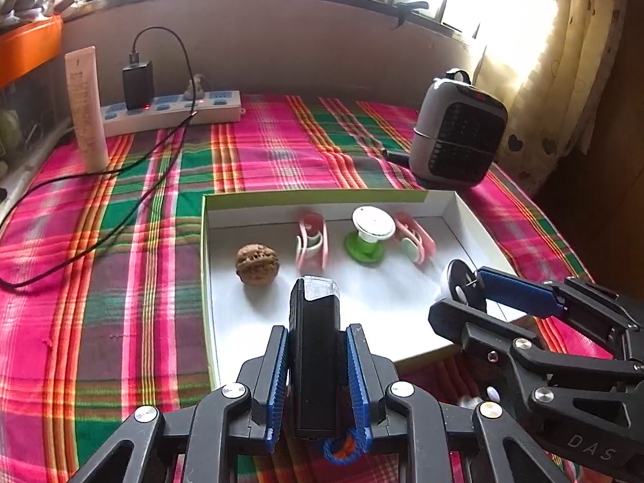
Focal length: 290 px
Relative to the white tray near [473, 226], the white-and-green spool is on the left in the image.
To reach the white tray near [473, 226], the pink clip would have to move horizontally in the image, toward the right.
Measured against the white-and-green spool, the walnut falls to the left in the image.
